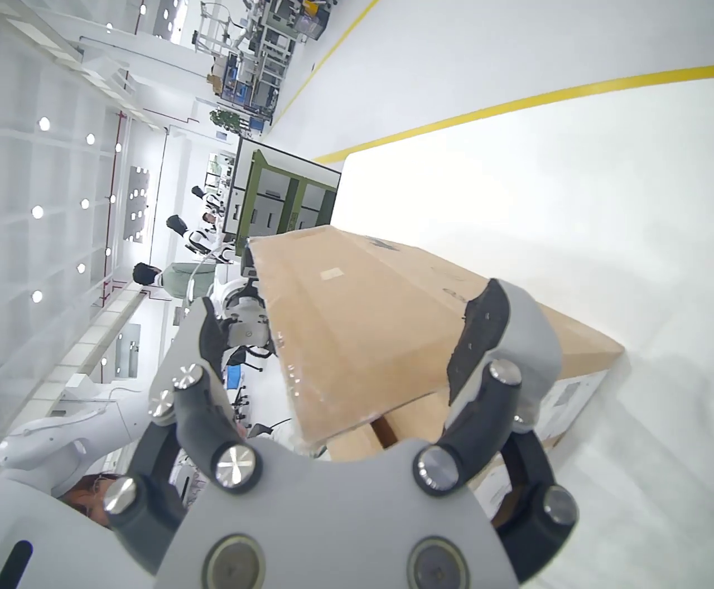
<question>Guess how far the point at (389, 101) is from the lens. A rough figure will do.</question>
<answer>About 72 in</answer>
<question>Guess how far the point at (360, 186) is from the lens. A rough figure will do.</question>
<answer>About 26 in</answer>
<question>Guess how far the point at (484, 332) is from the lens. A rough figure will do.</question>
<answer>About 3 in</answer>
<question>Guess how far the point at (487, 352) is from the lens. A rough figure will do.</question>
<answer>About 3 in</answer>
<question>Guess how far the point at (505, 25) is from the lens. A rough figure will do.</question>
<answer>About 43 in</answer>
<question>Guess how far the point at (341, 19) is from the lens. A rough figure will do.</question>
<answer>About 117 in</answer>
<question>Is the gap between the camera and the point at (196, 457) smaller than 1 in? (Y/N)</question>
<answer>N</answer>
